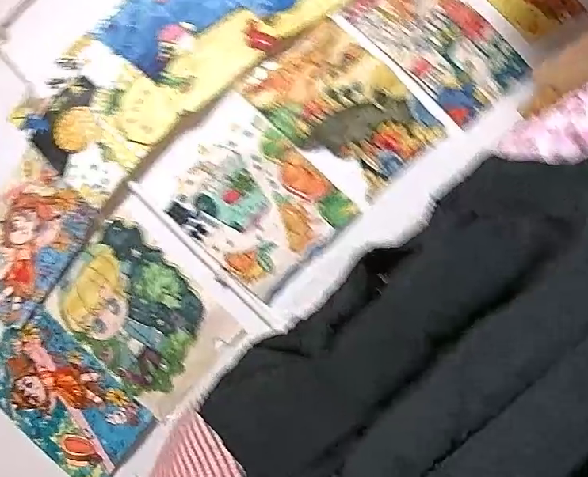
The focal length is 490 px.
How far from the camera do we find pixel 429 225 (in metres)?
0.60

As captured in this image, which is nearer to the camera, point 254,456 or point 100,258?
point 254,456

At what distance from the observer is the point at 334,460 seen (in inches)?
13.20

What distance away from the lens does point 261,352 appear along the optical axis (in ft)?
1.96

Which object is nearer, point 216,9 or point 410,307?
point 410,307

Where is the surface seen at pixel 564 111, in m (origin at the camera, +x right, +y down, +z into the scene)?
(0.372, -0.209, 0.626)

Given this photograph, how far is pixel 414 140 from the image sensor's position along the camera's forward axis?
95.9cm

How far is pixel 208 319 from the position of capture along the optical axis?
0.92 meters

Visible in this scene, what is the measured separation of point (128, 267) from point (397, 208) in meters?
0.53

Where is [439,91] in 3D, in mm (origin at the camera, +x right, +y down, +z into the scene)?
(281, -320, 970)

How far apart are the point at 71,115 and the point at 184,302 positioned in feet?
1.52

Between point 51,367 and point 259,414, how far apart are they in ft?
2.13

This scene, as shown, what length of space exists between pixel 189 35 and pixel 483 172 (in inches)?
26.37

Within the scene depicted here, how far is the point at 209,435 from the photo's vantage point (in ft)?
1.79

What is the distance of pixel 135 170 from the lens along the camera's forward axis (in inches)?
36.30

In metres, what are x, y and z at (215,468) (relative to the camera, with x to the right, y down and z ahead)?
(-0.090, 0.232, 0.470)

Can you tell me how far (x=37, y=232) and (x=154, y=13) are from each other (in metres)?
0.50

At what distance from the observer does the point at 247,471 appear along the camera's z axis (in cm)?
39.6

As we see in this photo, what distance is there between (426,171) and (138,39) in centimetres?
66.6

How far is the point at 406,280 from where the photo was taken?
1.430 feet

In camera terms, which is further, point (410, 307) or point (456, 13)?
point (456, 13)
